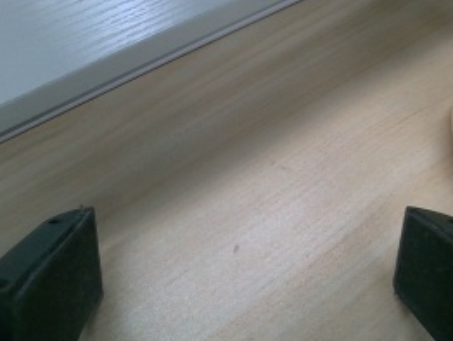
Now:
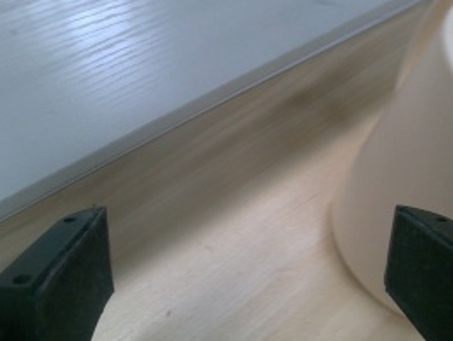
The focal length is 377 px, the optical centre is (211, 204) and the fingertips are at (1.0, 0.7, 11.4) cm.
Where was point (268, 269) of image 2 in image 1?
[368, 196]
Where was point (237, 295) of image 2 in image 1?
[329, 227]
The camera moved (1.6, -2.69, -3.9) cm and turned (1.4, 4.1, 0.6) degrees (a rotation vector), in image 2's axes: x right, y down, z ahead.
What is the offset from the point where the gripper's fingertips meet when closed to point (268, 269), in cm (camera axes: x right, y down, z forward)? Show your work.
Same point in image 1: (368, 196)
Lens distortion: small
Without the rotation = (368, 196) rotated by (-1.4, -4.1, -0.6) degrees = (337, 204)
Parallax in x = 337 - 268 = 69 px
Pixels from centre = 337 - 211 = 126 px
Depth = (focal length * move right - pixels from centre * move ahead) / parallax = (377 * 1.6 - 126 * (-3.9)) / 69 = (603.2 - (-491.4)) / 69 = 1094.6 / 69 = 15.9 cm
Right of the camera = (x - centre x) * depth / focal length = (268 - 211) * 15.9 / 377 = 2.4 cm
Down from the camera = (y - centre y) * depth / focal length = (269 - 204) * 15.9 / 377 = 2.7 cm
From the fingertips = (right, down, depth) - fingertips = (2.4, 2.7, 15.9) - (1.0, 0.7, 11.4) = (1.4, 2.0, 4.5) cm
Would the fingertips close on that exact spot? no
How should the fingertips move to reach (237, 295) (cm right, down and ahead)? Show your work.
Same point in image 1: (329, 227)
Lens distortion: small
Without the rotation = (329, 227) rotated by (-1.4, -4.1, -0.6) degrees = (300, 235)
Parallax in x = 300 - 237 = 63 px
Pixels from centre = 300 - 211 = 89 px
Depth = (focal length * move right - pixels from centre * move ahead) / parallax = (377 * 1.6 - 89 * (-3.9)) / 63 = (603.2 - (-347.1)) / 63 = 950.3 / 63 = 15.1 cm
Right of the camera = (x - centre x) * depth / focal length = (237 - 211) * 15.1 / 377 = 1.0 cm
Down from the camera = (y - centre y) * depth / focal length = (295 - 204) * 15.1 / 377 = 3.6 cm
From the fingertips = (right, down, depth) - fingertips = (1.0, 3.6, 15.1) - (1.0, 0.7, 11.4) = (0.0, 2.9, 3.7) cm
Would the fingertips close on that exact spot? no
